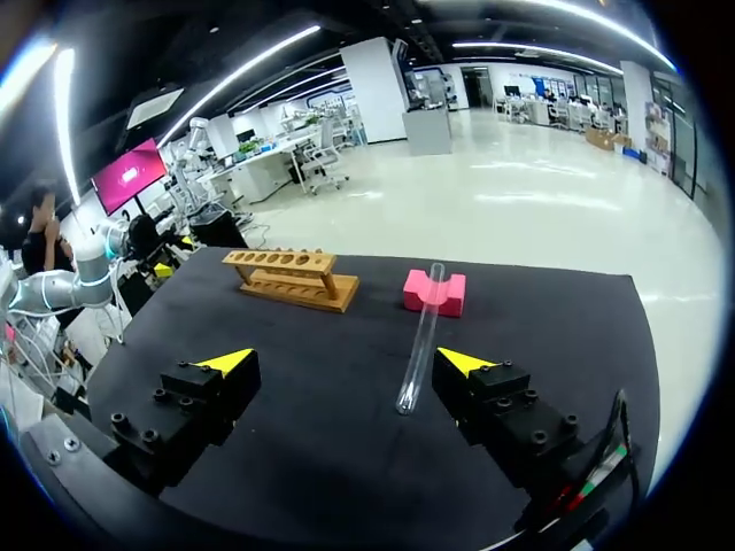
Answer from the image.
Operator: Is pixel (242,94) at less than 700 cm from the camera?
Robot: Yep.
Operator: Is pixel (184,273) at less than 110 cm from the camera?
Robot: Yep.
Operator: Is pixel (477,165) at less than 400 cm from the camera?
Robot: Yep.
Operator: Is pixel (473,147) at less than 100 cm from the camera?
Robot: Nope.
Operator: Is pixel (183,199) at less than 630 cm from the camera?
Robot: Yep.
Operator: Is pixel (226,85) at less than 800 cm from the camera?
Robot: Yep.
